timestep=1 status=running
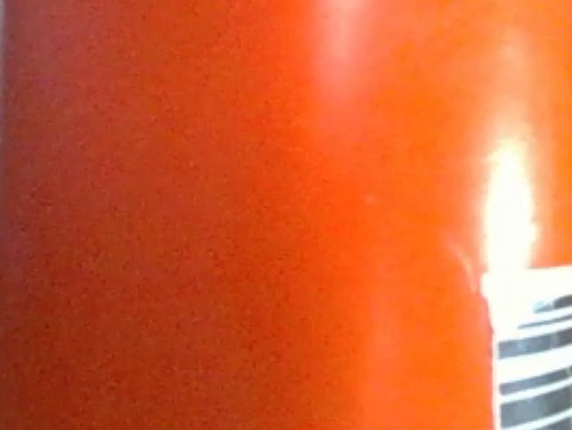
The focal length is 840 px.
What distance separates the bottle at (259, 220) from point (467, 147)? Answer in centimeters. Approximately 1.4 centimetres.
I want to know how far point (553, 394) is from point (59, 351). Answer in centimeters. Approximately 3.3 centimetres.
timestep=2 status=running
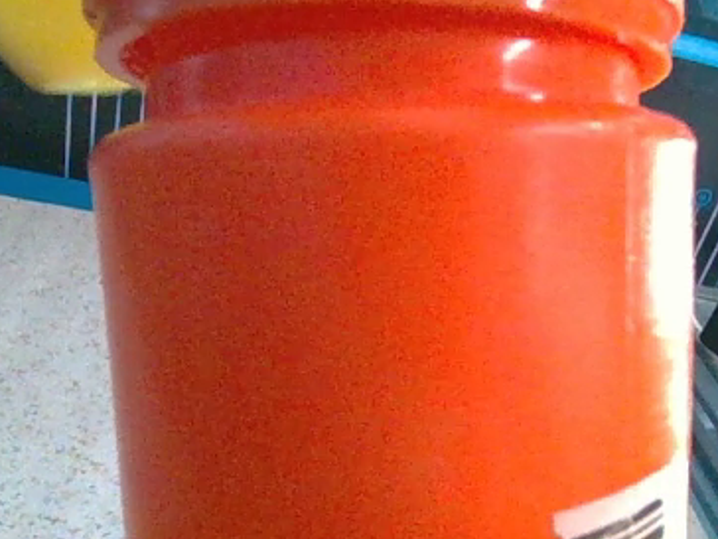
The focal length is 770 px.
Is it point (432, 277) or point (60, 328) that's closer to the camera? Point (432, 277).
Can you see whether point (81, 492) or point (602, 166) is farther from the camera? Point (81, 492).
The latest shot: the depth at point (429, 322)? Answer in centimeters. Approximately 5.0 centimetres.
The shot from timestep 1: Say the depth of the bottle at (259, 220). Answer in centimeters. Approximately 5.1 centimetres.
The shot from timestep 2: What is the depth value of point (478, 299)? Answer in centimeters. Approximately 5.0 centimetres.
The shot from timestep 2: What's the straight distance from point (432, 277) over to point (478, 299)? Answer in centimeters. Approximately 0.3 centimetres.
